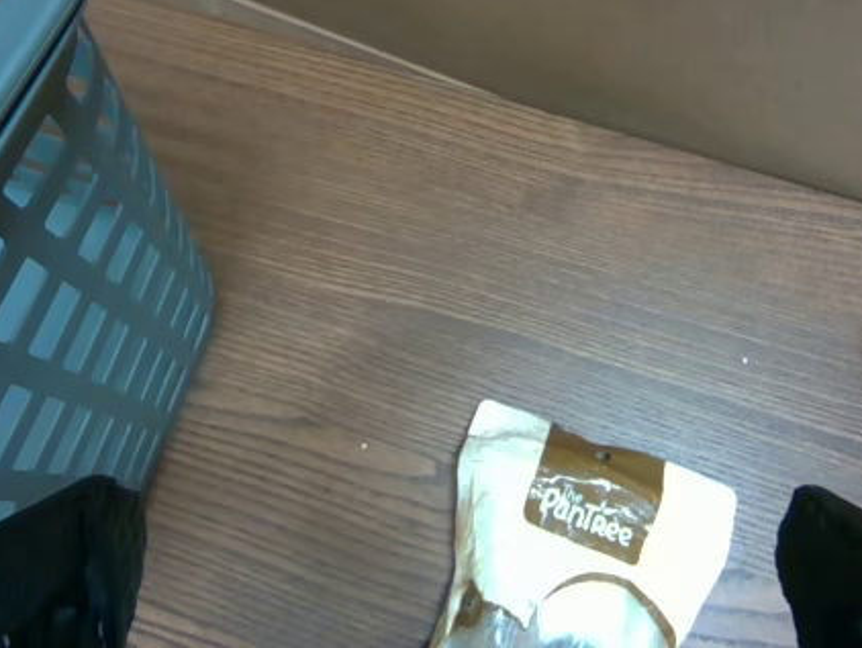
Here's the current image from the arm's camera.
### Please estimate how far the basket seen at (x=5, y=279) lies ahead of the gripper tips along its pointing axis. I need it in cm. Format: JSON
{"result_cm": 9.6}

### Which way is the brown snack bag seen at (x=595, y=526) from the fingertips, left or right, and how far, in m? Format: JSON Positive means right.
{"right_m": 0.076}

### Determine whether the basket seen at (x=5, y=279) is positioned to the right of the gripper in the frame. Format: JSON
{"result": false}

